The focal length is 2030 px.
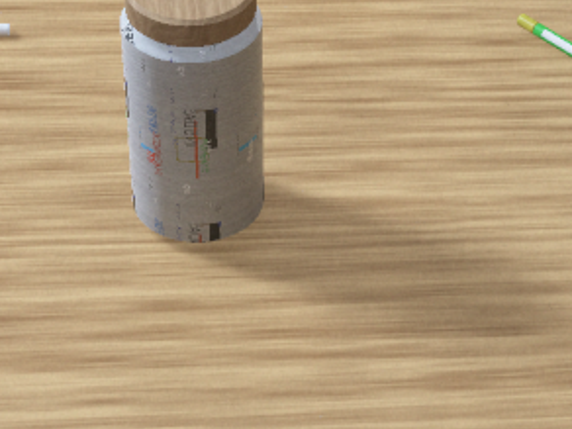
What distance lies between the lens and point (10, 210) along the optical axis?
0.987 meters

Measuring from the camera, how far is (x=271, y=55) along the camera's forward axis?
3.537 ft

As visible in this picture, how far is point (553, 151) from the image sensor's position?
1.021 meters

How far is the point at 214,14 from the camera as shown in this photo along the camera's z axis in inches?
34.79

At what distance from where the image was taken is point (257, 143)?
94.6cm

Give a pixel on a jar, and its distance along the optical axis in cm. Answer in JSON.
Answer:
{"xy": [194, 95], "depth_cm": 90.3}

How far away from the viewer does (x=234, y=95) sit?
911mm

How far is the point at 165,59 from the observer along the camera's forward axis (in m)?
0.892

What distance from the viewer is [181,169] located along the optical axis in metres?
0.932
